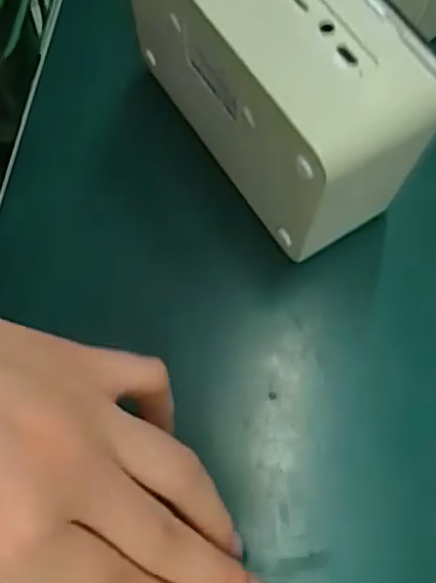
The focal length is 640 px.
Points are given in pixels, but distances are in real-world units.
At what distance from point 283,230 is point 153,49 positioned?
10.5 cm

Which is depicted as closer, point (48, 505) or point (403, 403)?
point (48, 505)

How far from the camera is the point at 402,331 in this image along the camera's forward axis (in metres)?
0.30

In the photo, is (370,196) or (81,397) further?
(370,196)

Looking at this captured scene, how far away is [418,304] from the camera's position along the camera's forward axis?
29.4cm

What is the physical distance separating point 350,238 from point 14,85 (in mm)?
173

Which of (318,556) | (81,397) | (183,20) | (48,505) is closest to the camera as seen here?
(48,505)

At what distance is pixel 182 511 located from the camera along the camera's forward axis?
0.21 m

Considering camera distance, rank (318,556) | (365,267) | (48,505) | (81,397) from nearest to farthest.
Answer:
(48,505), (81,397), (318,556), (365,267)

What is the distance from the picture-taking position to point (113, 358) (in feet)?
0.72

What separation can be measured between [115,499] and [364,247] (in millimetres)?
167

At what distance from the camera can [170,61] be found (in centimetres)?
28.3

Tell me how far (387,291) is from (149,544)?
0.526 ft

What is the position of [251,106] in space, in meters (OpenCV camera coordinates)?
(0.012, -0.068, 0.230)

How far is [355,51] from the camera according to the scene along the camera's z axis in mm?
207

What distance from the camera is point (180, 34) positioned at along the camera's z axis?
0.810 feet

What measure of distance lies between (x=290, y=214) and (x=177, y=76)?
84mm

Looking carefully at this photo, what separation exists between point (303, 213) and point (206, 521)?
116mm

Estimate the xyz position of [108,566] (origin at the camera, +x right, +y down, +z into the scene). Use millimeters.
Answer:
(-32, 79, 189)

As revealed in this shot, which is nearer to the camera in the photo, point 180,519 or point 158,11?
point 180,519

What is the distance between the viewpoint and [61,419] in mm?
187

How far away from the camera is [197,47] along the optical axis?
0.24 m

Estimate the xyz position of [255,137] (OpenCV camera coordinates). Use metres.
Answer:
(0.014, -0.060, 0.245)
